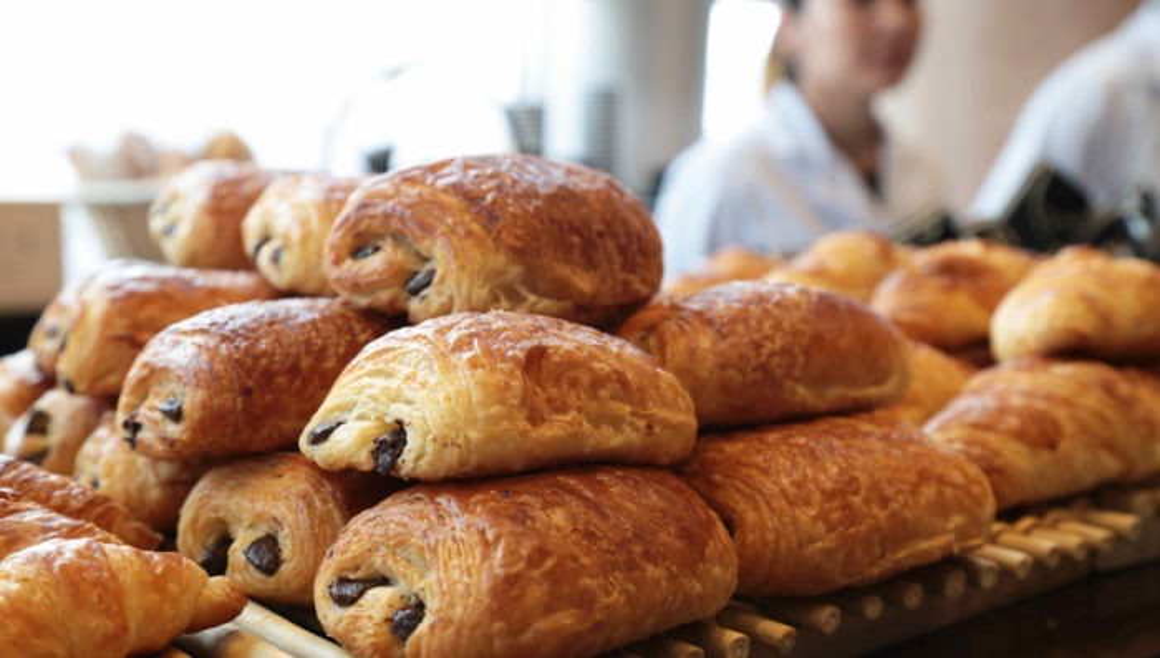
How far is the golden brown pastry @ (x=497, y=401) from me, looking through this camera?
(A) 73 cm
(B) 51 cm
(B)
